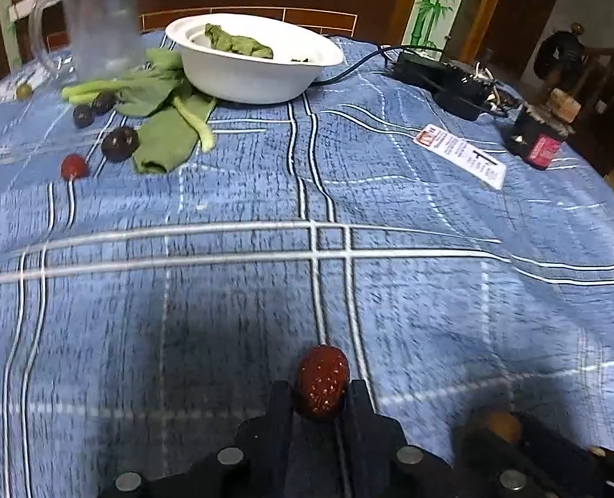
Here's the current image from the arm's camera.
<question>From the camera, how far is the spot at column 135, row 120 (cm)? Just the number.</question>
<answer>23.5</answer>
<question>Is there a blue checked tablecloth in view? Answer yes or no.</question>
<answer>Yes</answer>
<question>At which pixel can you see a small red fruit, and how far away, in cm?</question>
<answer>column 74, row 167, 18.5 cm</answer>
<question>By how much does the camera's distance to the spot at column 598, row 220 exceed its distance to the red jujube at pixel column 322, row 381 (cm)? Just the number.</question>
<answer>12.8</answer>
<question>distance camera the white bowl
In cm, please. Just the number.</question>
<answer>22.3</answer>
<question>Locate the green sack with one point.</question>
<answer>No green sack in view</answer>
